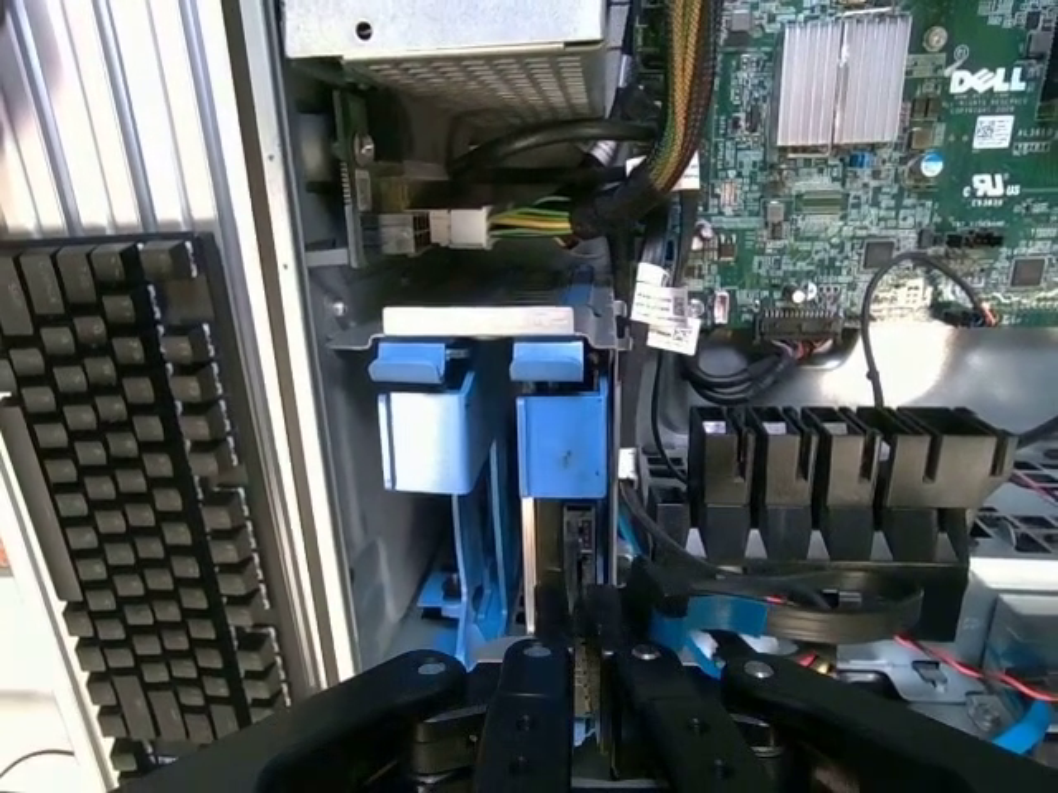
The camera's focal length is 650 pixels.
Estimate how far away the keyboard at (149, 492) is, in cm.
35.2
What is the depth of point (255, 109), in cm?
12.8
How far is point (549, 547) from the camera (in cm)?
17.4
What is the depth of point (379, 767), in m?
0.09
